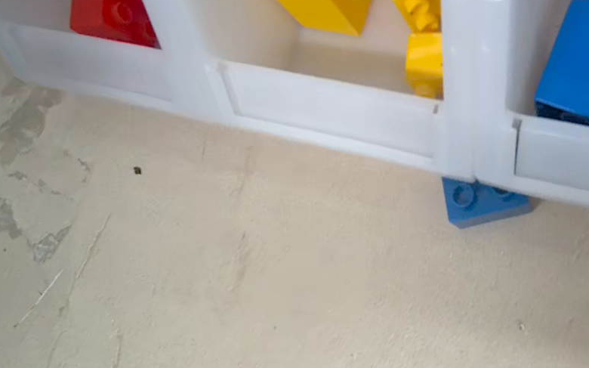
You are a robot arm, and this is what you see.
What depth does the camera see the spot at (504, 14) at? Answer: The camera is 0.140 metres from the spot at (504, 14).
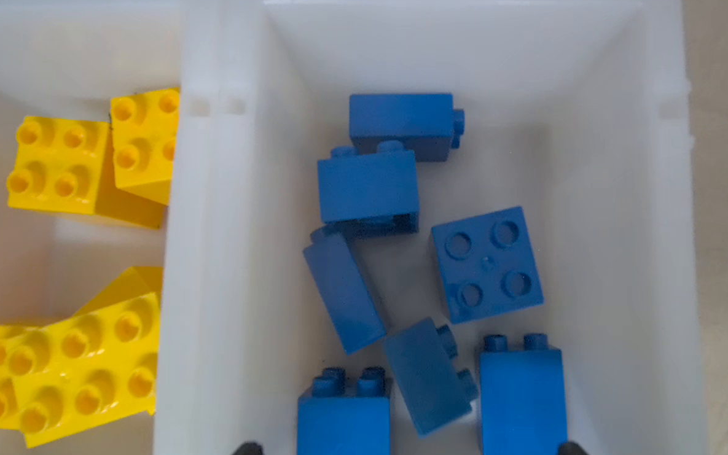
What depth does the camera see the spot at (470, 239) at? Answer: The camera is 0.138 metres from the spot at (470, 239).
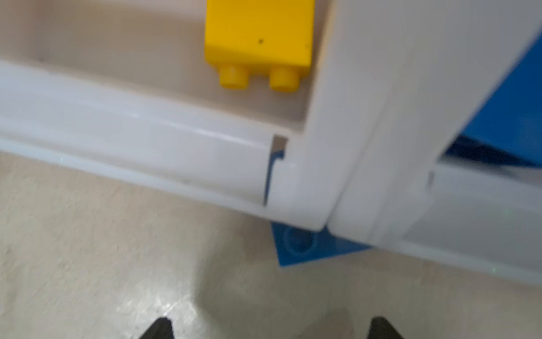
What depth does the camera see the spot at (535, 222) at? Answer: The camera is 0.061 metres from the spot at (535, 222).
